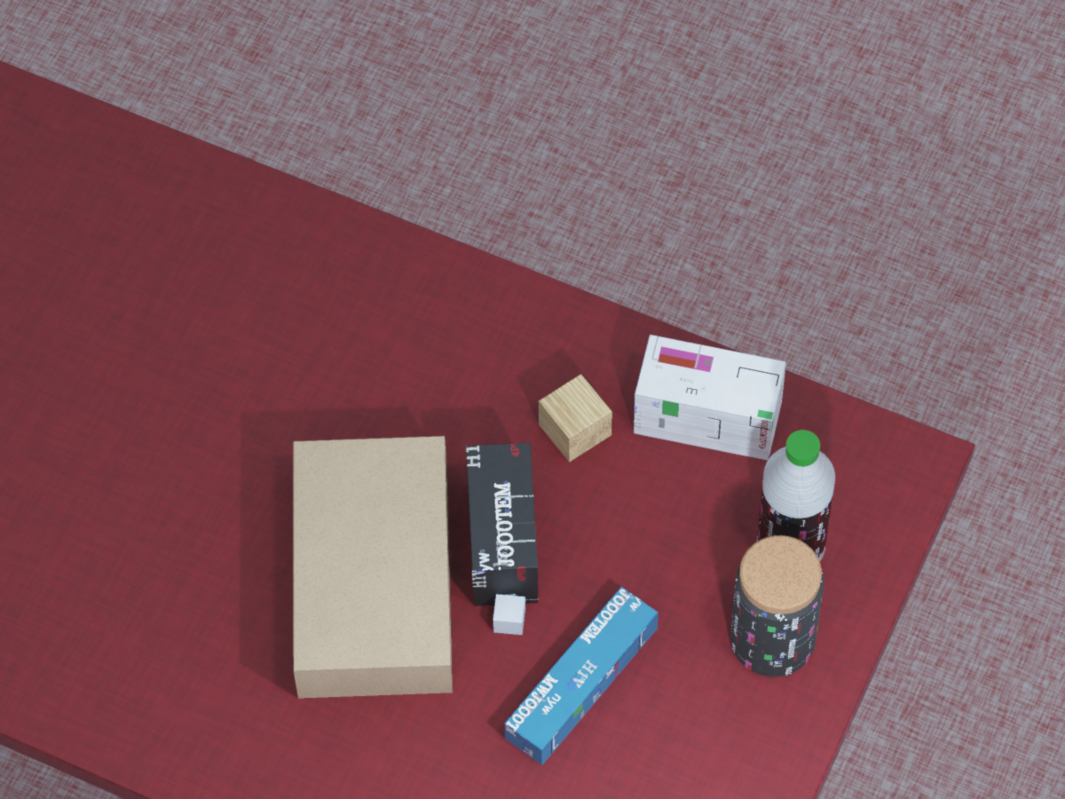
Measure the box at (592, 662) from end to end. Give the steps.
Real size ≈ 17.8 cm
Edges: (519, 749), (643, 602)
Size in the image = sqrt((643 - 519)^2 + (749 - 602)^2) = 192 px
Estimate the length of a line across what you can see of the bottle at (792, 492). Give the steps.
Real size ≈ 6.3 cm
Edges: (762, 488), (831, 498)
Size in the image = sqrt((831 - 762)^2 + (498 - 488)^2) = 70 px
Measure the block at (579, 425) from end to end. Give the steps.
Real size ≈ 6.4 cm
Edges: (557, 390), (593, 446)
Size in the image = sqrt((593 - 557)^2 + (446 - 390)^2) = 67 px
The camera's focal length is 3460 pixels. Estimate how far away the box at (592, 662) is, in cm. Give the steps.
Depth = focal length * real size / size in the image = 3460 * 17.8 / 192 = 320.8 cm
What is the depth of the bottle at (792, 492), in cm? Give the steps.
Depth = focal length * real size / size in the image = 3460 * 6.3 / 70 = 311.4 cm
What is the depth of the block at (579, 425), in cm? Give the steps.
Depth = focal length * real size / size in the image = 3460 * 6.4 / 67 = 330.5 cm
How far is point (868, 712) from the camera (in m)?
4.146
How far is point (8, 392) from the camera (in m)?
3.333
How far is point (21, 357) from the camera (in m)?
3.352
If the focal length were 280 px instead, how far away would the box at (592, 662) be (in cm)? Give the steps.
Depth = focal length * real size / size in the image = 280 * 17.8 / 192 = 26.0 cm
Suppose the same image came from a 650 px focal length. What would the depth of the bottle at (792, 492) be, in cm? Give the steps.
Depth = focal length * real size / size in the image = 650 * 6.3 / 70 = 58.5 cm
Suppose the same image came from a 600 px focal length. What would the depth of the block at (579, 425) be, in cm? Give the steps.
Depth = focal length * real size / size in the image = 600 * 6.4 / 67 = 57.3 cm
